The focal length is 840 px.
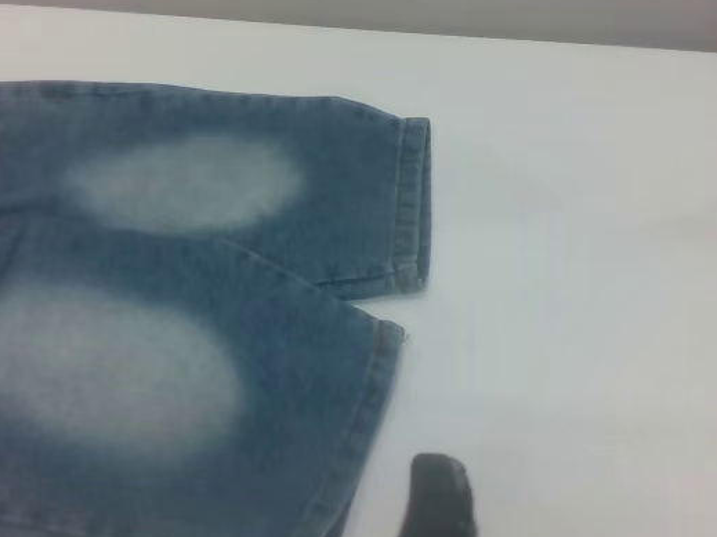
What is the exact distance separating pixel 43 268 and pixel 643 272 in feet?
1.256

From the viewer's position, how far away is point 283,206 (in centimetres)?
58.0

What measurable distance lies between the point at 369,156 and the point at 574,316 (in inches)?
7.49

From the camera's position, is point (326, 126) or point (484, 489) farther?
point (326, 126)

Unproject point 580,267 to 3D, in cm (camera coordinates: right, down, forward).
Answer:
(14.2, -0.1, 54.3)

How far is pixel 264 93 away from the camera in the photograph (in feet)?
2.169

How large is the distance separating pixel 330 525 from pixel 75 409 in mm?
162

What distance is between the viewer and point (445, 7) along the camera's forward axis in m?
0.773

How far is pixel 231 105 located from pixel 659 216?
0.319 metres

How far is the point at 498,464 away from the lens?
1.493 ft

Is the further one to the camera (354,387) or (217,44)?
(217,44)

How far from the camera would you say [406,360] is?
1.638ft

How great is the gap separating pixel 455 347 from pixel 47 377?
0.790ft

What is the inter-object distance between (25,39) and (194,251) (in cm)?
29.9

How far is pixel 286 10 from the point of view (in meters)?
0.791

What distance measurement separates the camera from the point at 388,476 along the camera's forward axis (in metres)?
0.451

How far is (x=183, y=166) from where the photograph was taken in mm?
607

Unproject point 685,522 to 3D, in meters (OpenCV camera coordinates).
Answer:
(0.167, 0.130, 0.434)

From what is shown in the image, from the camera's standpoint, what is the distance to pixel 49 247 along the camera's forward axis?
0.551 m

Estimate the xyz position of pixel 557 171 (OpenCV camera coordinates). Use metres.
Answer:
(0.140, -0.068, 0.600)
